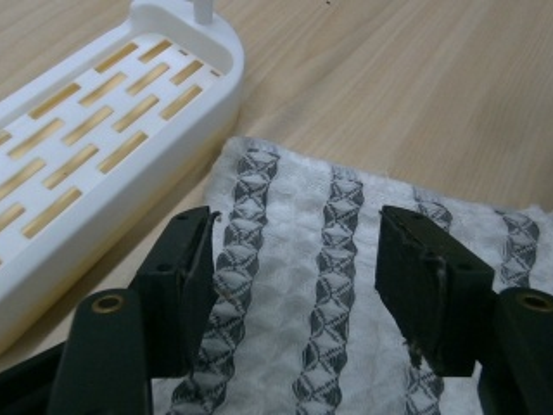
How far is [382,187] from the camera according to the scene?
0.15m

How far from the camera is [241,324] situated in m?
0.12

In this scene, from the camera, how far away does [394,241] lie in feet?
0.29

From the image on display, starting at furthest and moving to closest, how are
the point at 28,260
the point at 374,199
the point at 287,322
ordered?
1. the point at 374,199
2. the point at 287,322
3. the point at 28,260

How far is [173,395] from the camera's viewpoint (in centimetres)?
10.9

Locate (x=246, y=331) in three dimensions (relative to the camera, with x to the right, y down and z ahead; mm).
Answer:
(-10, 40, 121)

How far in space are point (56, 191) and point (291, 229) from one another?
82mm

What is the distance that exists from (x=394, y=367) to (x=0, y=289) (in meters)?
0.12

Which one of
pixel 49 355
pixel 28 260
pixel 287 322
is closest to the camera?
pixel 49 355

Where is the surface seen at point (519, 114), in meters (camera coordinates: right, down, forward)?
(0.121, -0.046, 0.189)

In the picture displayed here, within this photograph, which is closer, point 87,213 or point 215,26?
point 87,213

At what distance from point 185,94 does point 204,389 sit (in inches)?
4.26

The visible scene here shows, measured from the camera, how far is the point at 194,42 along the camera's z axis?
0.15 meters

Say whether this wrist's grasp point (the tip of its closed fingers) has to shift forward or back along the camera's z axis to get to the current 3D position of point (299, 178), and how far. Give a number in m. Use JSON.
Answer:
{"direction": "forward", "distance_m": 0.032}

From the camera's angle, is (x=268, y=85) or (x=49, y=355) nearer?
(x=49, y=355)

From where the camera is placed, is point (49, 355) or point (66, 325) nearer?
point (49, 355)

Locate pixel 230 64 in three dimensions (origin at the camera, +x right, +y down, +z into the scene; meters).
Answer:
(-0.018, -0.056, 0.148)

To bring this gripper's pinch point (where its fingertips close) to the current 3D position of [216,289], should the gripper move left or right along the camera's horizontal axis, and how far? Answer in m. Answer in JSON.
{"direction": "left", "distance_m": 0.026}

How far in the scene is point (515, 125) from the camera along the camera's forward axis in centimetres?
18.5

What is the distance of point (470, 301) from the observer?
69 mm

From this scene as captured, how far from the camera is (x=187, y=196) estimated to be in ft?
0.47

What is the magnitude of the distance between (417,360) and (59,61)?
0.615 ft

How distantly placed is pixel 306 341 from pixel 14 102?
13.4 cm

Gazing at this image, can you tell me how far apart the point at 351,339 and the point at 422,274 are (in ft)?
0.19

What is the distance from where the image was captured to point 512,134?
0.598 feet

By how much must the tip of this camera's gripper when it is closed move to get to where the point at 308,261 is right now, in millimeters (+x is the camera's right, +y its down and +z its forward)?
(5, 12, 20)

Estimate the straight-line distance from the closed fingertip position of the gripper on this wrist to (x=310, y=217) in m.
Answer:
0.03
